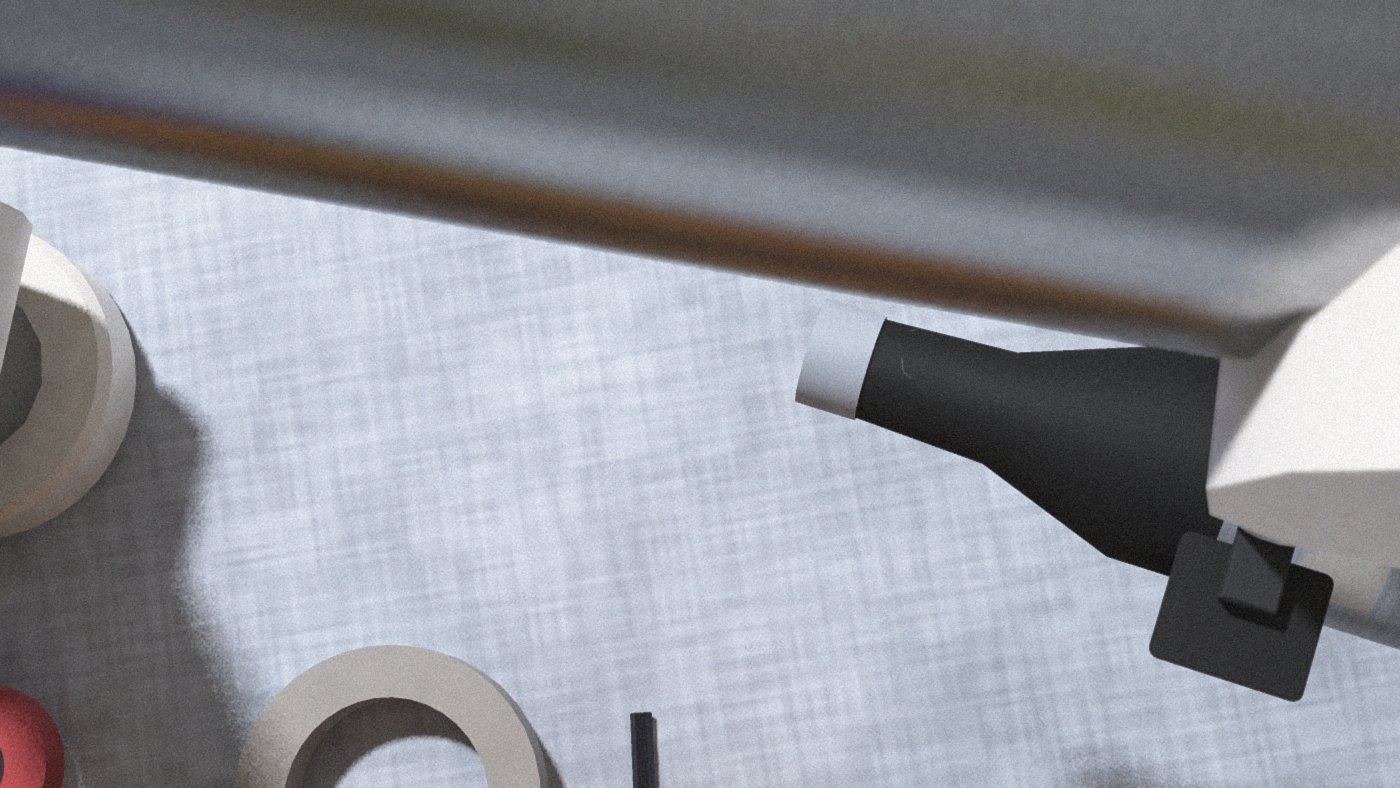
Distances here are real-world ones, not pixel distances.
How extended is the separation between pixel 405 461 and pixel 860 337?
0.285m

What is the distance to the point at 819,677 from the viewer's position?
2.379ft

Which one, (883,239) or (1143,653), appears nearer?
(883,239)

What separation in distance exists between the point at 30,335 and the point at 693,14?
58.7cm

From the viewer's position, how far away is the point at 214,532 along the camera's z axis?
745 millimetres

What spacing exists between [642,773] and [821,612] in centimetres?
9.1

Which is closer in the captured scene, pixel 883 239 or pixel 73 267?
pixel 883 239

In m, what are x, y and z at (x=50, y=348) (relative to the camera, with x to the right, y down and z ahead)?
(-0.247, -0.017, 0.725)

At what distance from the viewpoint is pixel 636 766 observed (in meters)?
0.715

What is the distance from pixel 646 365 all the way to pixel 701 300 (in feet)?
0.111

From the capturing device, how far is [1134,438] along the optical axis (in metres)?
0.488

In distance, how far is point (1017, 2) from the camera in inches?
7.39

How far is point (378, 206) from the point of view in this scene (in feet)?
0.691

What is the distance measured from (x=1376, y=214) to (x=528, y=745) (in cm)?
54.3

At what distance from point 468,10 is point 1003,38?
0.053 meters

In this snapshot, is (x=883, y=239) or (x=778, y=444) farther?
(x=778, y=444)

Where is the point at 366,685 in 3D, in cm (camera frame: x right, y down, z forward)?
(-12.4, 10.8, 70.8)

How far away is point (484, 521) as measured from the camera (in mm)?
741

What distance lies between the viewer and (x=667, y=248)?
21.1 centimetres

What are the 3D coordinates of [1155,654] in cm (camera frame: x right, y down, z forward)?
(9.8, 5.6, 41.0)

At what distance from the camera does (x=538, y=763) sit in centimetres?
70.6
